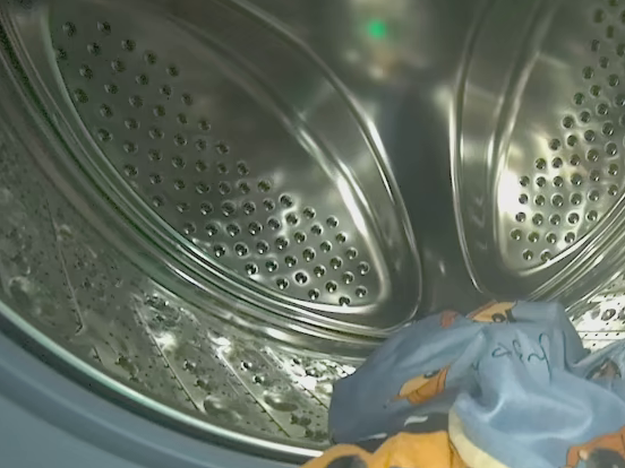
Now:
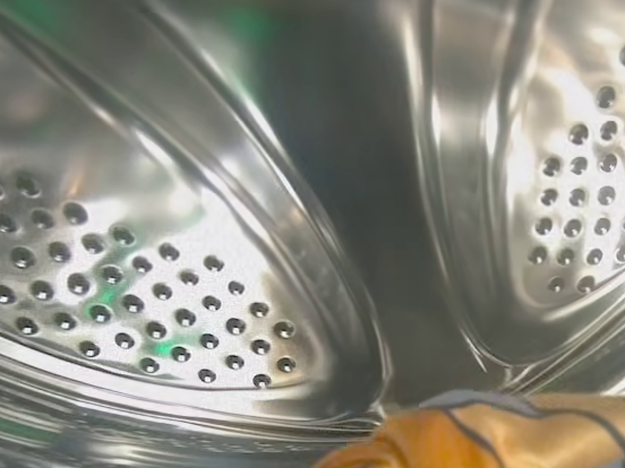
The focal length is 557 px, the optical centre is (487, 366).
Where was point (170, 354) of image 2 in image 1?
[308, 273]
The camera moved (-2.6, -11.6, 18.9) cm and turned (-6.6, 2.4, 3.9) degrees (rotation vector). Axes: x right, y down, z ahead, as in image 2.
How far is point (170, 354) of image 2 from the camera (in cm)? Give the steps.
Same point in image 1: (308, 273)
Lens distortion: small
With the camera's turn undone = (308, 273) rotated by (6.6, -2.4, -3.9) degrees = (269, 217)
Parallax in y = 217 - 354 = -137 px
Pixels from centre = 217 - 366 = -149 px
Depth = (focal length * move down - pixels from centre * move ahead) / parallax = (557 * (-11.6) - (-149) * 18.9) / (-137) = (-6461.2 - (-2816.1)) / (-137) = -3645.1 / (-137) = 26.6 cm
